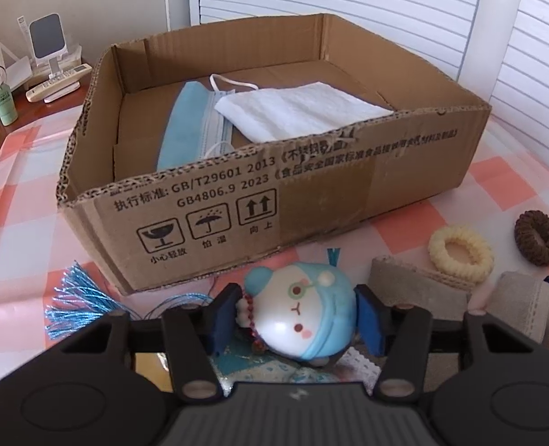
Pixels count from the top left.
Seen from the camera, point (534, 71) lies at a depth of 0.281 m.
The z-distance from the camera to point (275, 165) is 0.149 m.
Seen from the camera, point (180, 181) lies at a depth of 0.134 m.
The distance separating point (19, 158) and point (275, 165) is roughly 0.299 m.
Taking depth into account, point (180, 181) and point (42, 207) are 0.179 m apart.
